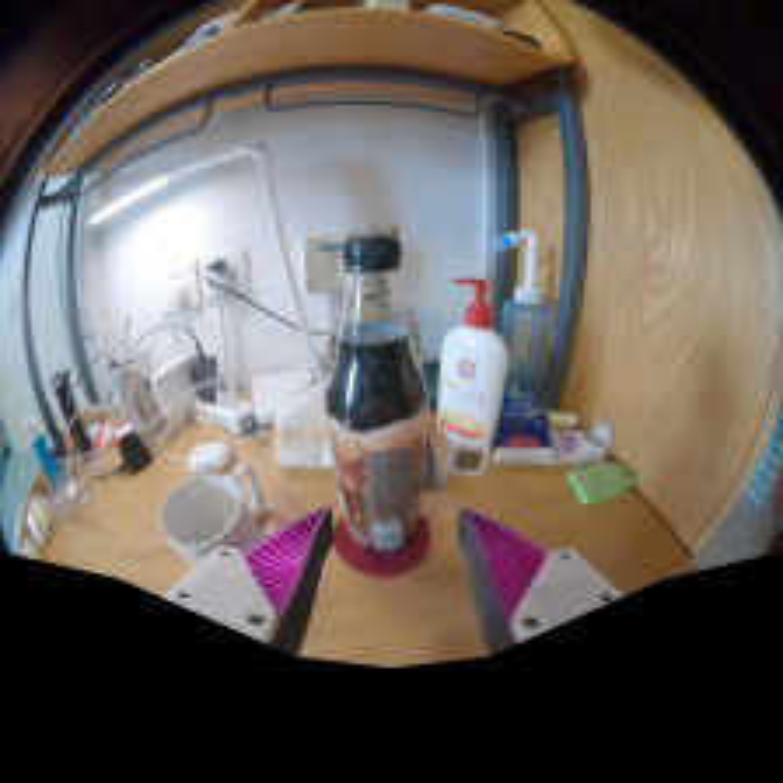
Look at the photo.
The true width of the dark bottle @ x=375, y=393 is 5.4 centimetres.
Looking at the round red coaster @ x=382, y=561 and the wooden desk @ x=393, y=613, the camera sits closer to the wooden desk.
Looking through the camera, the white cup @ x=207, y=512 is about 23.3 centimetres away.
